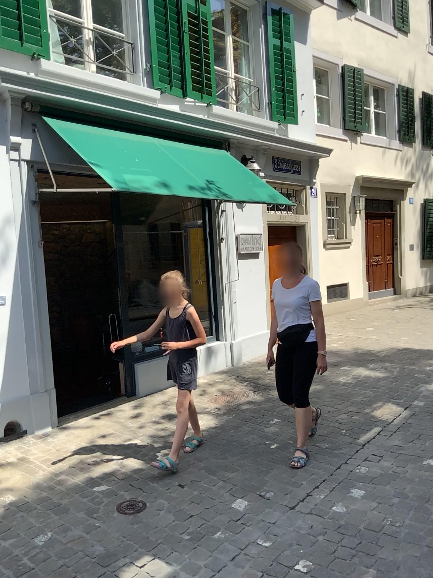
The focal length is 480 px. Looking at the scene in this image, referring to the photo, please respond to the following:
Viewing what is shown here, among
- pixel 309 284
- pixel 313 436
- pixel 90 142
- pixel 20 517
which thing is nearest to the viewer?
pixel 20 517

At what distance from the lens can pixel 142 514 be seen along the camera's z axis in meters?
2.92

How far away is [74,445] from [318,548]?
235 centimetres

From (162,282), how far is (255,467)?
4.97 ft

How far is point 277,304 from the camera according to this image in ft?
11.8

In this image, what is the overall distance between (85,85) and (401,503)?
4389mm

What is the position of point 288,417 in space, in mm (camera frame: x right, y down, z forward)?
(657, 1200, 4430)

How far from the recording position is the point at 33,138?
14.2 ft

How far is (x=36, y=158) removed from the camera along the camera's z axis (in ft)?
14.3

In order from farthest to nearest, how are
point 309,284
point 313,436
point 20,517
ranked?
point 313,436 > point 309,284 > point 20,517

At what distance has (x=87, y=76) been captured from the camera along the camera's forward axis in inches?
189

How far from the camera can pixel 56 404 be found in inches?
180

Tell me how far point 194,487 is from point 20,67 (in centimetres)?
369

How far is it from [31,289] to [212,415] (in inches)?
79.7

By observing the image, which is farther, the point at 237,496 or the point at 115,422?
the point at 115,422

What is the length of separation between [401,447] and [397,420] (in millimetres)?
603

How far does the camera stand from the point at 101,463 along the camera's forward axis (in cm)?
370

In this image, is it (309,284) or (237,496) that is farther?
(309,284)

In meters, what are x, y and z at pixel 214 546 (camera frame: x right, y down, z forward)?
(-0.02, 1.40, 2.59)

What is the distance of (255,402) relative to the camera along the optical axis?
16.0 ft

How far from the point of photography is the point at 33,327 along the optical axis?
434 centimetres

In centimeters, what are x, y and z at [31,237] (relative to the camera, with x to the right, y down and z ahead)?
(-166, -45, 430)
